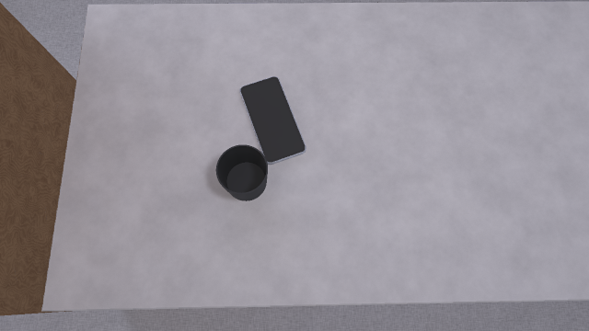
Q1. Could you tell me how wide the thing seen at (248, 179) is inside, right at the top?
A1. 7.2 centimetres

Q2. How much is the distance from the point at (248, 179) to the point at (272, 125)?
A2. 10.1 centimetres

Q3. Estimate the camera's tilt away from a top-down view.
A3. 17 deg

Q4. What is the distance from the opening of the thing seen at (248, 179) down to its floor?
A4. 6.5 centimetres

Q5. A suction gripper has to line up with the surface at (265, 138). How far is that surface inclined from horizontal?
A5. 0 deg

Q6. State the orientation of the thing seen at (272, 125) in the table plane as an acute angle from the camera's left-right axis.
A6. 70 deg

